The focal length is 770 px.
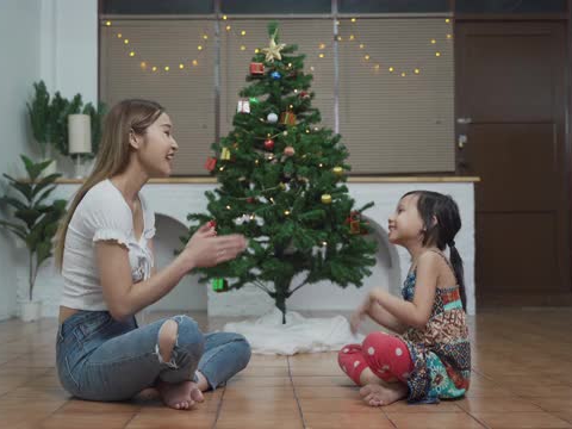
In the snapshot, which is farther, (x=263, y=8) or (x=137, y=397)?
(x=263, y=8)

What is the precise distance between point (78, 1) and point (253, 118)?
10.5 ft

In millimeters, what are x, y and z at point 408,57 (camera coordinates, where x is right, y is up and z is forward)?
(1103, 1417, 7050)

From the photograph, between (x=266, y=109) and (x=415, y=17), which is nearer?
(x=266, y=109)

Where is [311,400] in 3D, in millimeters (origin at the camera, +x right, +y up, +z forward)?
(86, -627, 2607)

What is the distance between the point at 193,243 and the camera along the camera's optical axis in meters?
2.16

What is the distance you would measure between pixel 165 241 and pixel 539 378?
4248 millimetres

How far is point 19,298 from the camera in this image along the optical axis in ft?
19.4

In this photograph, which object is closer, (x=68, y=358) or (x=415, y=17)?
(x=68, y=358)

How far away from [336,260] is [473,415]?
82.7 inches

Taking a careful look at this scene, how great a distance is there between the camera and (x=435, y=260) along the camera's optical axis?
8.44 ft

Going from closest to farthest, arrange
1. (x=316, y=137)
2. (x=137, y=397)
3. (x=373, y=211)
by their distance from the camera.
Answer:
1. (x=137, y=397)
2. (x=316, y=137)
3. (x=373, y=211)

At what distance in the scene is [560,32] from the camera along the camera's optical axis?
23.4 ft

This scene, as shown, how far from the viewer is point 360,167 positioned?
701 cm

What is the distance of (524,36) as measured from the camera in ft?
23.4

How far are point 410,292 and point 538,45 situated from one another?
17.0ft

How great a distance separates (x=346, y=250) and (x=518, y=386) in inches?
66.9

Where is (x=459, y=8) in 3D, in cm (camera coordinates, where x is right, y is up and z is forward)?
(157, 186, 708)

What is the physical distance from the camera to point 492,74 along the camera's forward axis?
7.10m

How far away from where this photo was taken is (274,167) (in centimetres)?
436

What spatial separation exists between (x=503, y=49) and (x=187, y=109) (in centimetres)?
292

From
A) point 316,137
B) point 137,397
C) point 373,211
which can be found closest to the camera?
point 137,397

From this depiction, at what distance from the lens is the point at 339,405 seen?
8.21 ft
